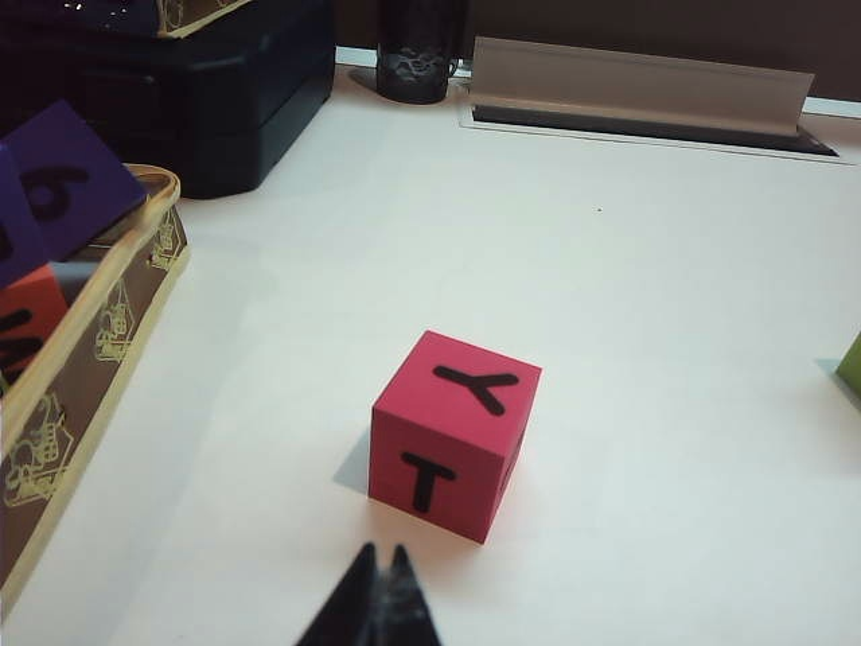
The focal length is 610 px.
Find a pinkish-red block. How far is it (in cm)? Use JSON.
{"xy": [450, 417], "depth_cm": 21.1}
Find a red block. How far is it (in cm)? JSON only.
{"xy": [34, 306], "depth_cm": 24.7}
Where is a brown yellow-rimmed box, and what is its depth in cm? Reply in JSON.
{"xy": [58, 407], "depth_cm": 22.5}
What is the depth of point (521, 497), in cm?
25.0
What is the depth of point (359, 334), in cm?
32.2
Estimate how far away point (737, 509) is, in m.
0.256
